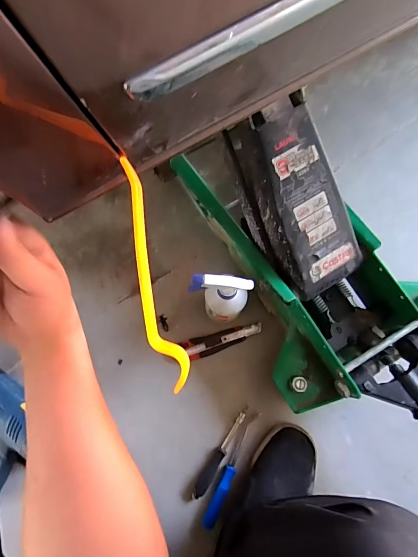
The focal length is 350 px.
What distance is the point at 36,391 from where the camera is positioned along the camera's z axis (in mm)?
320

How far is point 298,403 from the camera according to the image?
0.582 meters

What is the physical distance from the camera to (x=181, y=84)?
22.3 cm

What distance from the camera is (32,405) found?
0.320 m

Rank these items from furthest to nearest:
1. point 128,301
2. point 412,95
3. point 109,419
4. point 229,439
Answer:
point 412,95 → point 128,301 → point 229,439 → point 109,419

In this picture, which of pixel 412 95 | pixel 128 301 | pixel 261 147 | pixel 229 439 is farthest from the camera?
pixel 412 95

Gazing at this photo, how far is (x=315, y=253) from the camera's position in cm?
55.7

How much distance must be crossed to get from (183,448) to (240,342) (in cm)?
22.2

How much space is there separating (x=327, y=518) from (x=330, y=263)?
403mm

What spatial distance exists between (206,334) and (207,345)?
0.022m

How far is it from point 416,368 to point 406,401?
5.6cm

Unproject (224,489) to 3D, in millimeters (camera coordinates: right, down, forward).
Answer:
(27, 370, 613)

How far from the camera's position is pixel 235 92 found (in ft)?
0.931

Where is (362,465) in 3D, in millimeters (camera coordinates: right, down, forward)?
(279, 339, 634)

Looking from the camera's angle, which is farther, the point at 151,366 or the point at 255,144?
the point at 151,366

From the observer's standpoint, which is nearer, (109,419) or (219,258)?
(109,419)

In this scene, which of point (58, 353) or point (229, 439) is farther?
point (229, 439)

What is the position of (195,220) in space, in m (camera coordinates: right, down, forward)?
(-0.028, -0.126, 0.760)

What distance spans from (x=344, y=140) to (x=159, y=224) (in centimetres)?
49.3

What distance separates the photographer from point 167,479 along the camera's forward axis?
0.638m

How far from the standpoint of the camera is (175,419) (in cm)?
65.5

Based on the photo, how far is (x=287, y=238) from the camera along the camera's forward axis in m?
0.537

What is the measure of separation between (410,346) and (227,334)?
0.318 m
